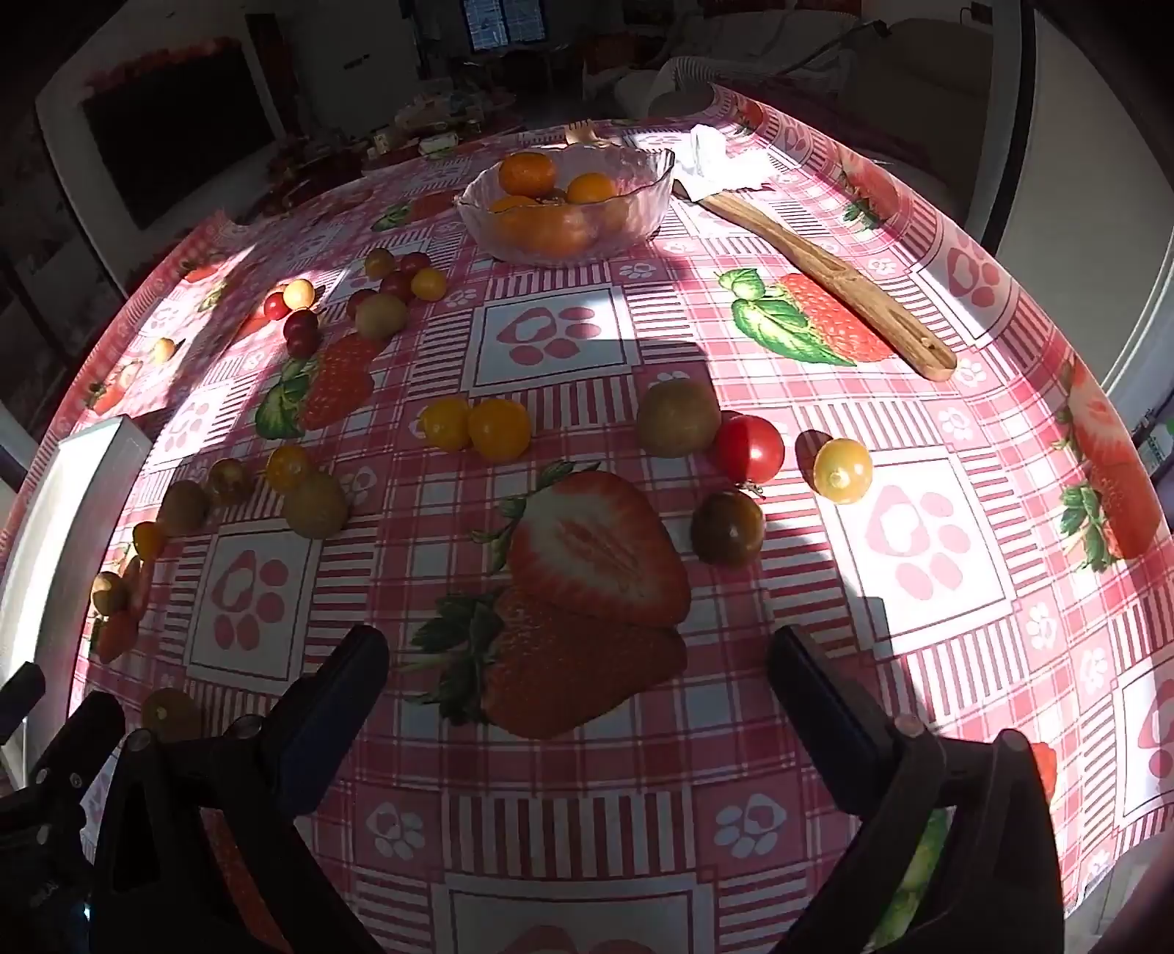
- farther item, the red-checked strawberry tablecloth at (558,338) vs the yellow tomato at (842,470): red-checked strawberry tablecloth
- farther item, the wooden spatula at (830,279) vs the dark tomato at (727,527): wooden spatula
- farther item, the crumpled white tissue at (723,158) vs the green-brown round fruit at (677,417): crumpled white tissue
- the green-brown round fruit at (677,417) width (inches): 1
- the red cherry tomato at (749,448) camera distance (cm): 13
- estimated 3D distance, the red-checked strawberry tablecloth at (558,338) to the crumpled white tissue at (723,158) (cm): 22
